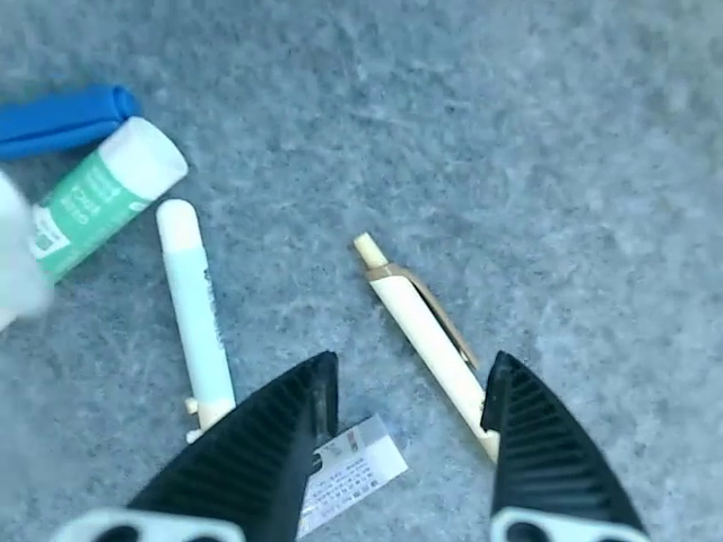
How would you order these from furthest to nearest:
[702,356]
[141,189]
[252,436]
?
[702,356] > [141,189] > [252,436]

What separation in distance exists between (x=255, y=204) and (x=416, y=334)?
64mm

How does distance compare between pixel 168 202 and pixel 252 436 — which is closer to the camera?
pixel 252 436

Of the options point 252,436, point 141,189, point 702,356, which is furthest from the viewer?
point 702,356

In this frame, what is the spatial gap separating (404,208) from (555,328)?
0.06m

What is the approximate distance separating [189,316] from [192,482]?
0.08 metres

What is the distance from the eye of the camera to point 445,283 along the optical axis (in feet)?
0.53

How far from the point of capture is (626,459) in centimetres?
18.2

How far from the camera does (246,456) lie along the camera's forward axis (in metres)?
0.09

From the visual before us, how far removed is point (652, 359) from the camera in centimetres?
17.2

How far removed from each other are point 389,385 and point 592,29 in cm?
12.4

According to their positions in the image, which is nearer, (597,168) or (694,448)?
(597,168)

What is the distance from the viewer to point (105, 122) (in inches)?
5.51

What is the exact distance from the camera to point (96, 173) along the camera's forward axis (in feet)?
0.45

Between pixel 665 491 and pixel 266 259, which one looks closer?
pixel 266 259

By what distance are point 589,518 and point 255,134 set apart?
12.6 centimetres

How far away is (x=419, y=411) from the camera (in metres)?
0.17

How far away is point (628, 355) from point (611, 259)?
35 millimetres

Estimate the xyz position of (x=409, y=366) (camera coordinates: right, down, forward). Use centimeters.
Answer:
(1.1, 3.2, 16.9)

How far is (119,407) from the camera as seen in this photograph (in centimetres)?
17.2

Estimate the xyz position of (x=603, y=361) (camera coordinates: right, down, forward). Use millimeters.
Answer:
(76, 30, 171)

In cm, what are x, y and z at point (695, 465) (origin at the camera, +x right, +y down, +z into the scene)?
(11.5, 7.0, 18.3)

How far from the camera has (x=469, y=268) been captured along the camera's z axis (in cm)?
16.1
